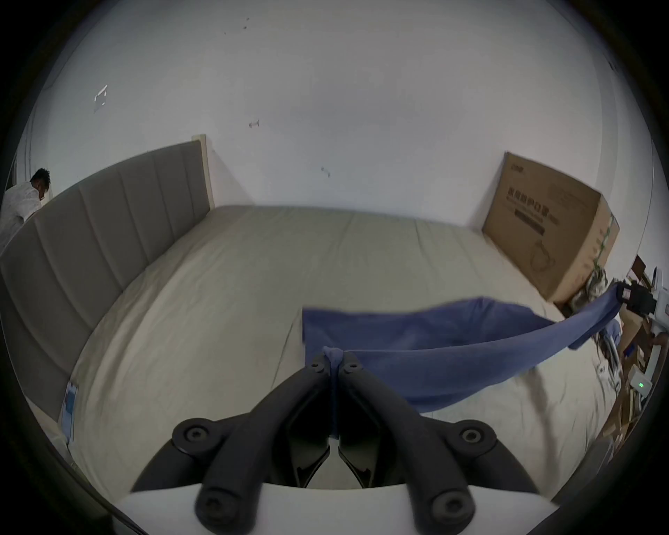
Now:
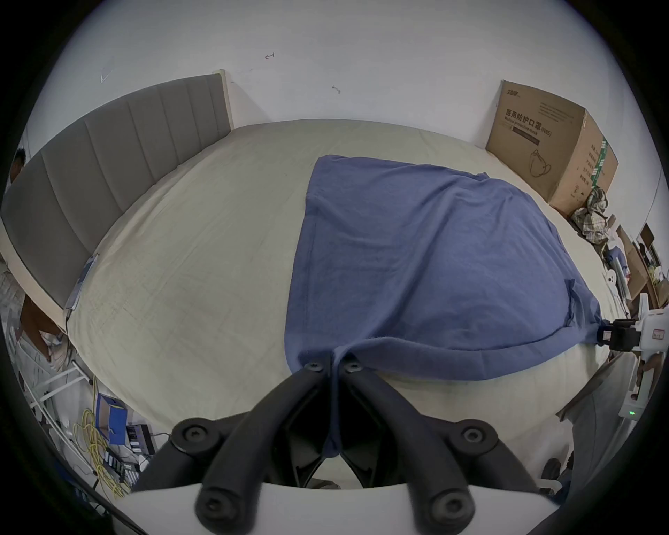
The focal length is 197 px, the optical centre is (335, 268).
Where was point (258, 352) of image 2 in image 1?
out of view
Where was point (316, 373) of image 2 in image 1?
on the gripper
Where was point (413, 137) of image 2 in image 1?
[408, 242]
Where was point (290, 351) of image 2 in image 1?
out of view
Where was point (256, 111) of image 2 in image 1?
[238, 190]
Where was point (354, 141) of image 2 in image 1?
[340, 272]
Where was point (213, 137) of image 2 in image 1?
[188, 222]
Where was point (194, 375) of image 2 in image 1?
out of view
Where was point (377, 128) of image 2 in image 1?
[368, 229]
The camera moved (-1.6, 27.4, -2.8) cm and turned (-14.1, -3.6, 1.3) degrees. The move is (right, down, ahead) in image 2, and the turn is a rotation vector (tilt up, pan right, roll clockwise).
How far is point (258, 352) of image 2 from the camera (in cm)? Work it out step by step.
In image 1: out of view, so can't triangulate
Estimated depth ~ 15.8 cm
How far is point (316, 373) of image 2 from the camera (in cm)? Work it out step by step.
In image 1: it moves with the camera, so can't triangulate
Estimated depth ~ 8.3 cm
